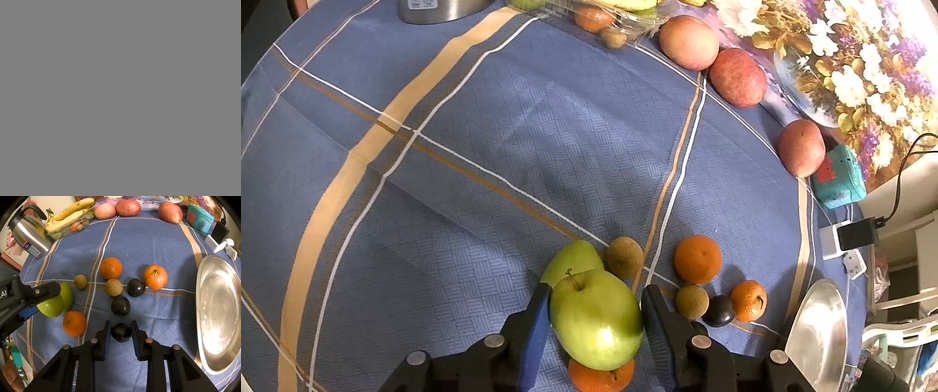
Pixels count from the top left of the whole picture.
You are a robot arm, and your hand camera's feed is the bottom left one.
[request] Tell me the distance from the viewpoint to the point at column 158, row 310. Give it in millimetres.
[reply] 124 millimetres
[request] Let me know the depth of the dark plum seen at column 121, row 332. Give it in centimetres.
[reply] 10.8 centimetres
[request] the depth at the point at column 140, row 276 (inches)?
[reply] 5.6 inches
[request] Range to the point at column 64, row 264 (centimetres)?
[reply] 18.6 centimetres
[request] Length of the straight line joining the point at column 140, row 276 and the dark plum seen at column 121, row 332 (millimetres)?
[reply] 89 millimetres
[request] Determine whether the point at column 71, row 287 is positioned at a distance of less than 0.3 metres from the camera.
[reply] yes
